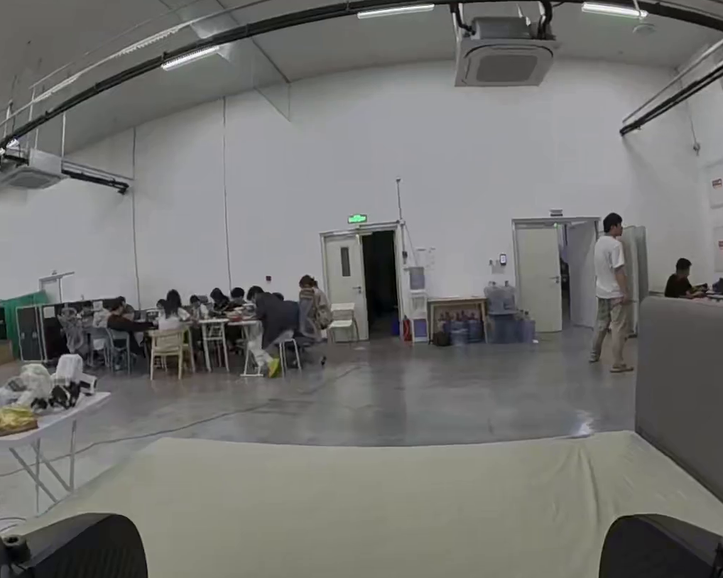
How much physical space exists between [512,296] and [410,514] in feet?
19.504

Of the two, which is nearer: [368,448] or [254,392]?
[368,448]

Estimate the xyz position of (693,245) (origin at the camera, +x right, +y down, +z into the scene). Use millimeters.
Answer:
(6266, -969, 5942)

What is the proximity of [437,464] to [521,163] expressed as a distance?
262.79 inches

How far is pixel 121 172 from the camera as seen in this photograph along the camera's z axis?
8155 millimetres

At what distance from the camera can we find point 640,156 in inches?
243.25

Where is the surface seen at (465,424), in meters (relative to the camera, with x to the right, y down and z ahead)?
(0.805, 1.044, 2.927)

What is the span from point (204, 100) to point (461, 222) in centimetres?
586.1

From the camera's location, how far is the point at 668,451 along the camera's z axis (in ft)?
3.191

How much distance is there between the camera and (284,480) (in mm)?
1191

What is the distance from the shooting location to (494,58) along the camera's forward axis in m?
3.557

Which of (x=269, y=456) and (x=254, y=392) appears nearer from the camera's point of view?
(x=269, y=456)

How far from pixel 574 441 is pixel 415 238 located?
19.721 ft

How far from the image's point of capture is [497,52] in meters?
3.425

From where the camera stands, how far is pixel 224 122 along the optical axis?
25.175 feet

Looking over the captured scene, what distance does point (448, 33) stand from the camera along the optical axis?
5.958 metres

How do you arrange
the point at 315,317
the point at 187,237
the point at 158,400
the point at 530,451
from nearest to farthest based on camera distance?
1. the point at 530,451
2. the point at 158,400
3. the point at 315,317
4. the point at 187,237

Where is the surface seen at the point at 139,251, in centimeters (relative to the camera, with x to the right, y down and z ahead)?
(-489.5, -90.9, 807.5)

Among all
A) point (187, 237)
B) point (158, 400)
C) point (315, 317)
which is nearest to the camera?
point (158, 400)

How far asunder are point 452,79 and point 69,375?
7547 millimetres

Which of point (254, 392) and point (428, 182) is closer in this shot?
point (254, 392)

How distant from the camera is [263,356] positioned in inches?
197.39

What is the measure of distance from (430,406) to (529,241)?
4.506m
